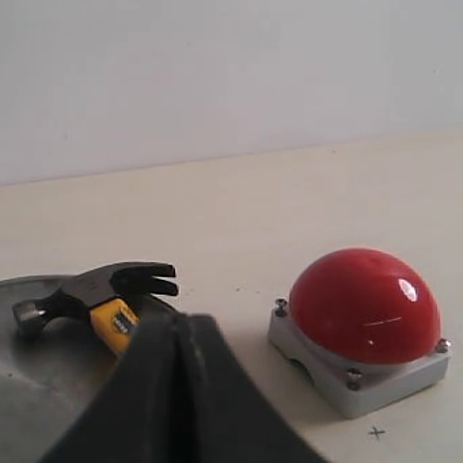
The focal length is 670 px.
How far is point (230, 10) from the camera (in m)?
0.651
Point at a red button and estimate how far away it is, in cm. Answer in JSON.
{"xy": [360, 303], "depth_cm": 38.9}
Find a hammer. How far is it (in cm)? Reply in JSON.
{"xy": [93, 296], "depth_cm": 44.0}
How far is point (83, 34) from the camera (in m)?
0.604
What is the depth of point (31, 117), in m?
0.623
